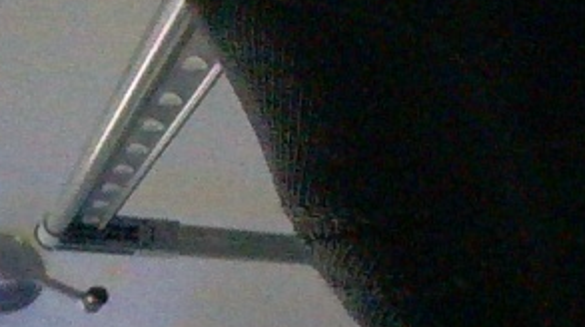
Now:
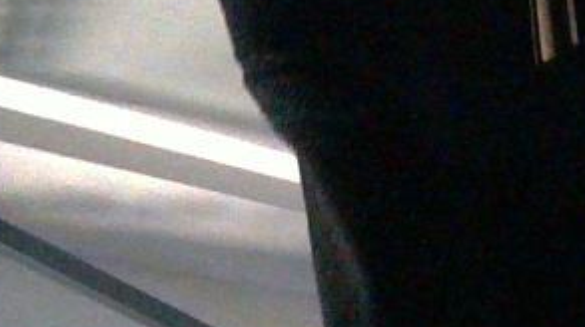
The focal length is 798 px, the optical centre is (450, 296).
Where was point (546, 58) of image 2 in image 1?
moved
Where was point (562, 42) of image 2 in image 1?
moved
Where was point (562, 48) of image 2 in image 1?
moved
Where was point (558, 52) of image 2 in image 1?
moved
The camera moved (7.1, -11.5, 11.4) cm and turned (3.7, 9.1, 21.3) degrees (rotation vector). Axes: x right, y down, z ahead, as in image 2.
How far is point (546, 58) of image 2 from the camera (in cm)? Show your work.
Same point in image 1: it moved, so can't triangulate
Estimated depth ≈ 11.7 cm
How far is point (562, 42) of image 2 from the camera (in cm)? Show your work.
Same point in image 1: it moved, so can't triangulate
Estimated depth ≈ 11.9 cm
